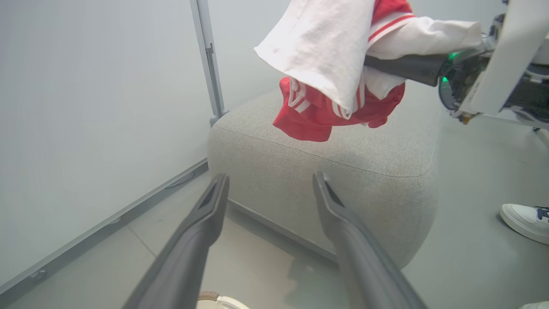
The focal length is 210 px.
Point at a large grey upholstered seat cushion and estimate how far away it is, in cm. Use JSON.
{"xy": [376, 161], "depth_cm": 34.9}
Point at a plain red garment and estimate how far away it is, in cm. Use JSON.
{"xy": [309, 114], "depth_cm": 21.6}
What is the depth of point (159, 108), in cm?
66.5
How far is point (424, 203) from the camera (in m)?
0.324
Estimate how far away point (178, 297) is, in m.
0.052
